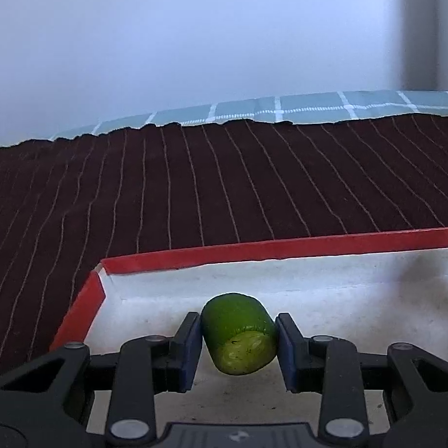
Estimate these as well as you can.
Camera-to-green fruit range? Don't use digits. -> thirteen centimetres
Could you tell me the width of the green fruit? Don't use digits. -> three centimetres
